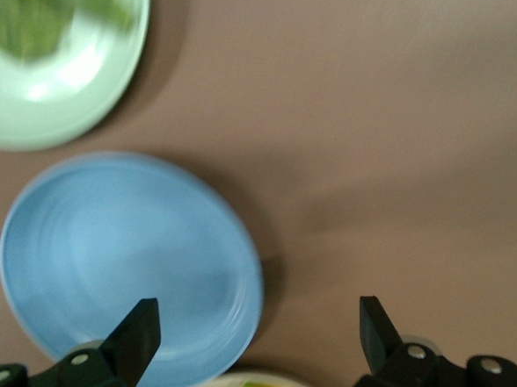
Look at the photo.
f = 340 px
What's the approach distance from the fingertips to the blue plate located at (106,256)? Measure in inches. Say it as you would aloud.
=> Four inches.
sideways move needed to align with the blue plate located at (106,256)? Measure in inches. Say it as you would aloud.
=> Left by five inches.
